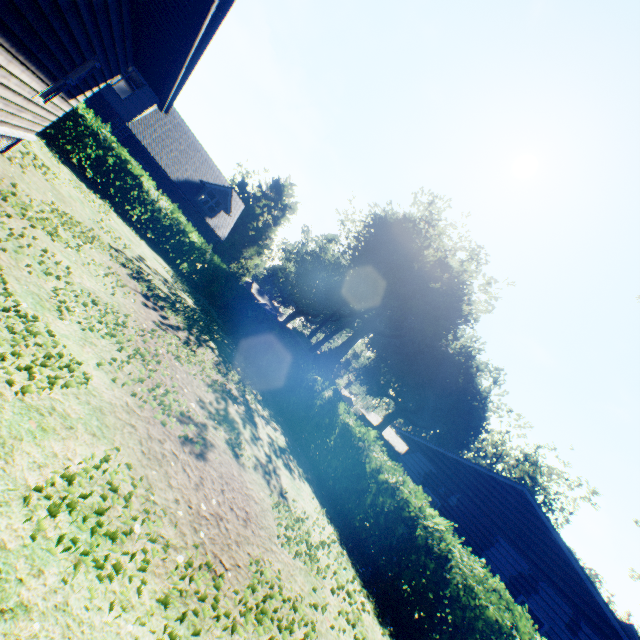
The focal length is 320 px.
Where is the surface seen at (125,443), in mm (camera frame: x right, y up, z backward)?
(-2586, -1642, -4254)

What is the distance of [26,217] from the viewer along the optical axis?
6.73 metres

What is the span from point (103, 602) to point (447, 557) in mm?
8220

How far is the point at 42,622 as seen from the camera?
2.26 meters

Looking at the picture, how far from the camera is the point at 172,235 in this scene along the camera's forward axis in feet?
61.2

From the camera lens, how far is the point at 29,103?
6.66 meters

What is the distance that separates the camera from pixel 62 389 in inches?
158

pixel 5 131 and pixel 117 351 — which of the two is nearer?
pixel 117 351

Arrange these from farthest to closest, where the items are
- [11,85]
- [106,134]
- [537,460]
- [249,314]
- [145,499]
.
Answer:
[537,460] > [249,314] > [106,134] > [11,85] > [145,499]

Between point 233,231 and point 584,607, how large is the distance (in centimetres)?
6275

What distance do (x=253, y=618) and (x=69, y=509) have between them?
7.90 feet

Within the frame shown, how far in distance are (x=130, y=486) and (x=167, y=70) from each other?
7923 mm

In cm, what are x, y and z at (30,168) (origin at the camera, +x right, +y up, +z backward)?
(-893, 468, -988)

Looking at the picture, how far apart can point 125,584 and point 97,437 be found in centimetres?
168

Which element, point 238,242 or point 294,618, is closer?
point 294,618

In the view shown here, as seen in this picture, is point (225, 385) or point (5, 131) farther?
point (225, 385)

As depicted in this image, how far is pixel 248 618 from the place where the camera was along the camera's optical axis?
3613mm

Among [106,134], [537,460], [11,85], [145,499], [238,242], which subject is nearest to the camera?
[145,499]

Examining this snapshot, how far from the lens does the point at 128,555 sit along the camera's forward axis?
10.5 feet

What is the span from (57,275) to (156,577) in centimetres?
541

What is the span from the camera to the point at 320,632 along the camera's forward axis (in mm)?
4605

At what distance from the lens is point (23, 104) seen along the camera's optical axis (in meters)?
6.50

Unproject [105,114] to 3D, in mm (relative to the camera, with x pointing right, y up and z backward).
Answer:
(-15051, 14419, -22453)
